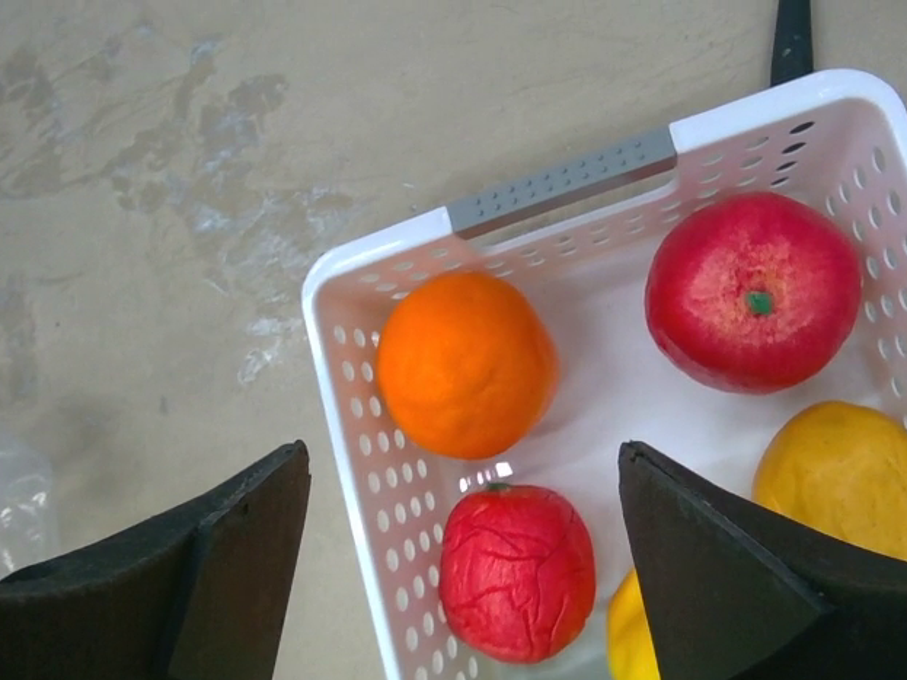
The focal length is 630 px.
[request] Which image half, left or right, should the arm drop a lid in so it shares a side with the red fruit at (753, 291)?
[reply] right
[request] Which direction should a lid resting on the orange fruit at (466, 357) be shifted in the image to cover the red fruit at (753, 291) instead, left or right?
[reply] right
